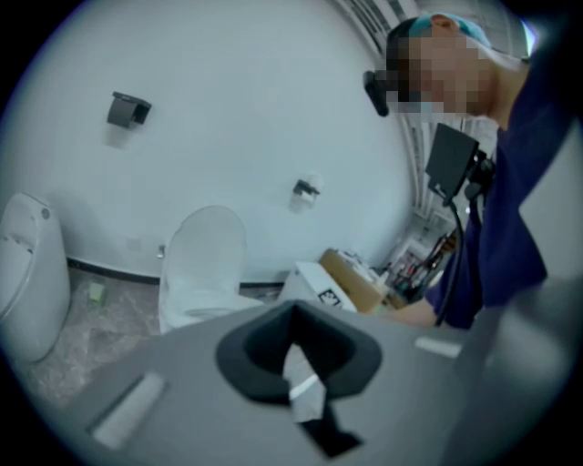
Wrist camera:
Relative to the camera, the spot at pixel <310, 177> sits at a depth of 0.945 meters.
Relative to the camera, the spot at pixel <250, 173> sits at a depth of 0.748 meters.
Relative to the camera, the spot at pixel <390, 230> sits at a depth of 2.753 meters.
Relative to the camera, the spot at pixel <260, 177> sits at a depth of 0.793 meters.
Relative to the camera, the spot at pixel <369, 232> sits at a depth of 2.082 meters.
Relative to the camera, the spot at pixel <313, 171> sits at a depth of 0.963 meters.
